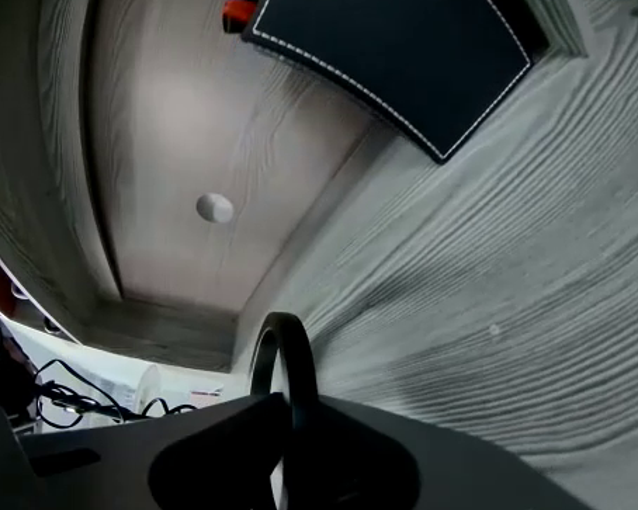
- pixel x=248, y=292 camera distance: 0.391 meters
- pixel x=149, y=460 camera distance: 0.027 meters
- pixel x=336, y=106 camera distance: 0.183 meters
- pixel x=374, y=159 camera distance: 0.174 meters
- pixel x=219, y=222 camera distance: 0.267 meters
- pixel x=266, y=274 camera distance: 0.346 meters
